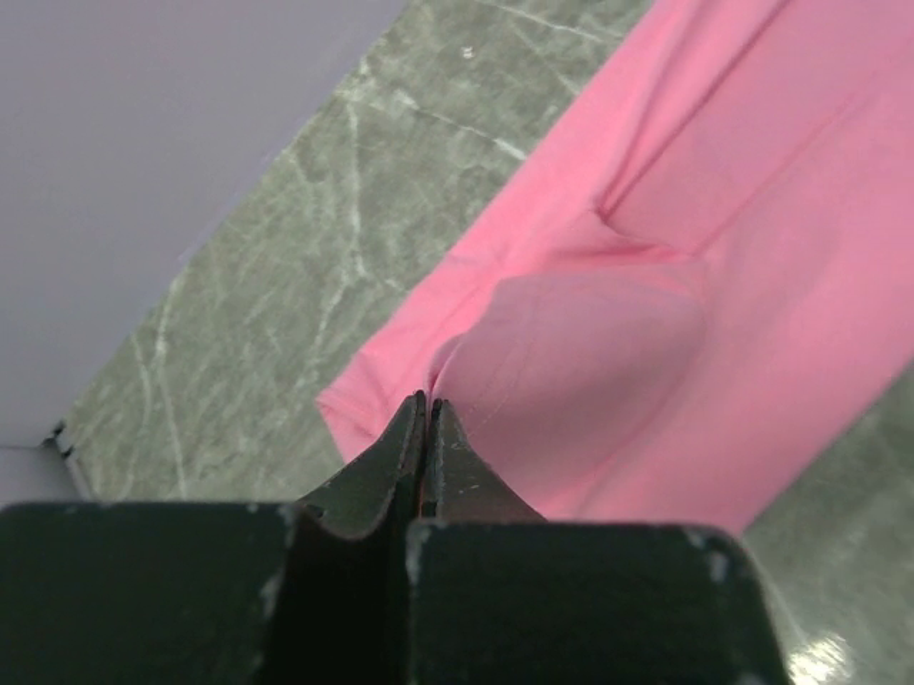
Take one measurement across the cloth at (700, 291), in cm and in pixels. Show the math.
Real size ≈ 25.3 cm
Opposite edges: (536, 150), (851, 420)
Size in pixels = sqrt((851 - 536)^2 + (420 - 150)^2) = 415 px
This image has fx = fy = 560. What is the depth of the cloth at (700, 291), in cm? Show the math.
Distance from the camera = focal length * real size / size in pixels = 560 * 25.3 / 415 = 34.1 cm
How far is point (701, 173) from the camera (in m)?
0.343
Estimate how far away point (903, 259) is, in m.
0.293
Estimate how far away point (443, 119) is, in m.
0.435
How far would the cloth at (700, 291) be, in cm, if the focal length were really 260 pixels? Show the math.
Distance from the camera = focal length * real size / size in pixels = 260 * 25.3 / 415 = 15.9 cm
